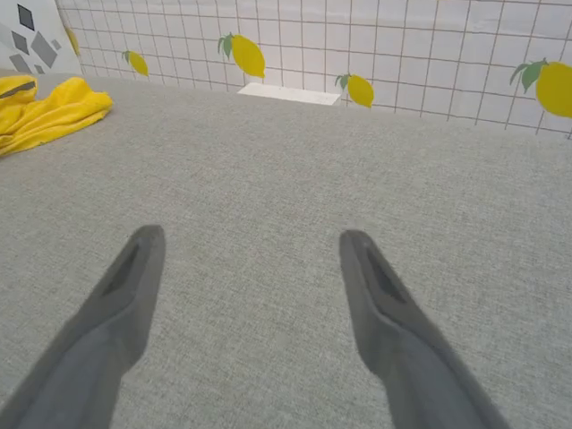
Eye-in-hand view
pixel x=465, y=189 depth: 11 in
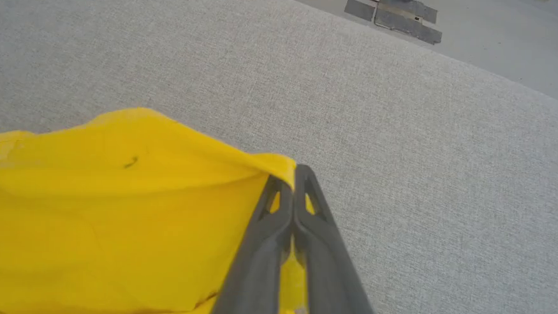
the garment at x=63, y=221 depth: 7 in
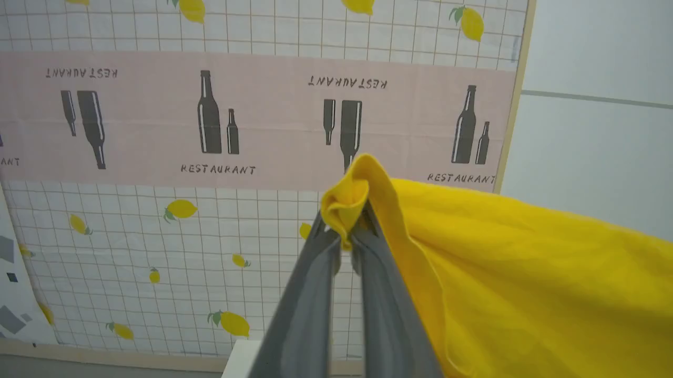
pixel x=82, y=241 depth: 25 in
